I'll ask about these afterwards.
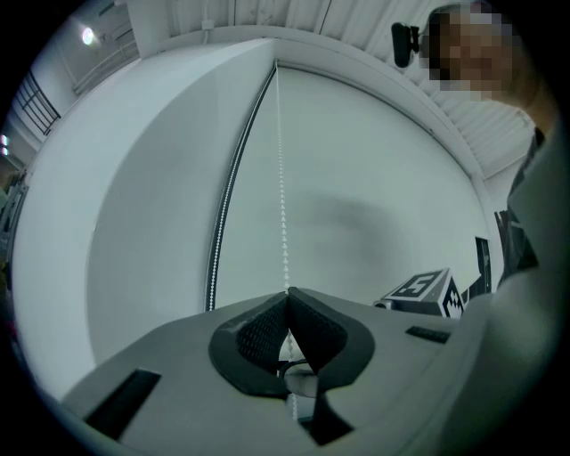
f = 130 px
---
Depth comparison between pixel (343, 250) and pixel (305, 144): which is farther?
pixel (305, 144)
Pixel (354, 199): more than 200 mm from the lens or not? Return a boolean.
True
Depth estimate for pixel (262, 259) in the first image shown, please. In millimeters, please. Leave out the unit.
257
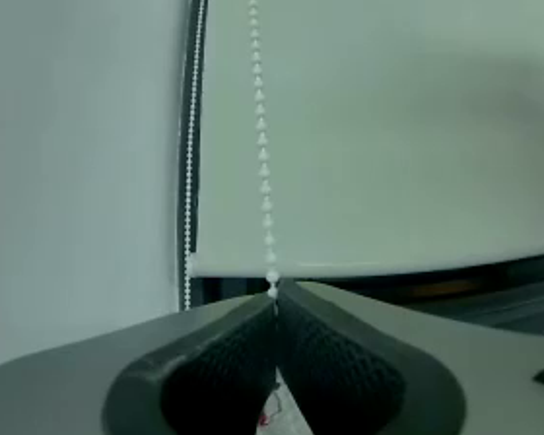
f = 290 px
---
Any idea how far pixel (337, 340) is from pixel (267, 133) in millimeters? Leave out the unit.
203
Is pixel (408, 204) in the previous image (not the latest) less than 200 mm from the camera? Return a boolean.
False
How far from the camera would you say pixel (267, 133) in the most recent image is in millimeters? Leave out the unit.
251
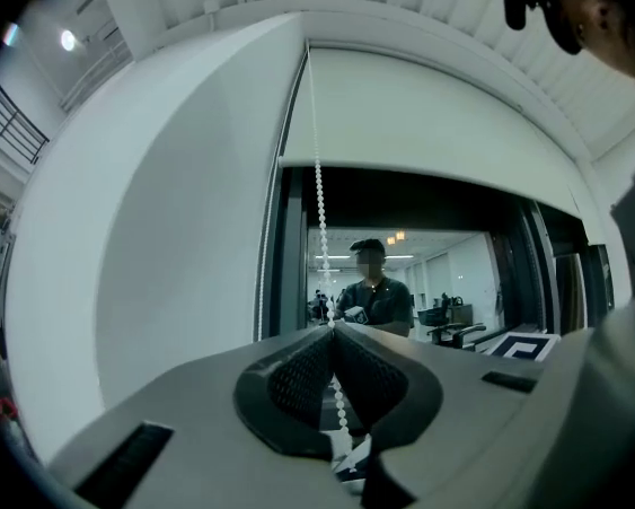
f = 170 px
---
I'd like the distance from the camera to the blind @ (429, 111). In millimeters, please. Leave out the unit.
357
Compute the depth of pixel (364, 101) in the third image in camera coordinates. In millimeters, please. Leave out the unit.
362
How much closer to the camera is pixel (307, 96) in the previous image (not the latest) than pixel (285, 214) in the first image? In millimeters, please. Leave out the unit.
44
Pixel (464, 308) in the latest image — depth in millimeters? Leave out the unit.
3220
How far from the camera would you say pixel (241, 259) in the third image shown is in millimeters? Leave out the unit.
231
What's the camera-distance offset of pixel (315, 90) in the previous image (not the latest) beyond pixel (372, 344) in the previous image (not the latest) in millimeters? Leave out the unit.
170
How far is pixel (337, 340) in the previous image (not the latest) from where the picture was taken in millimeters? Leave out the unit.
82
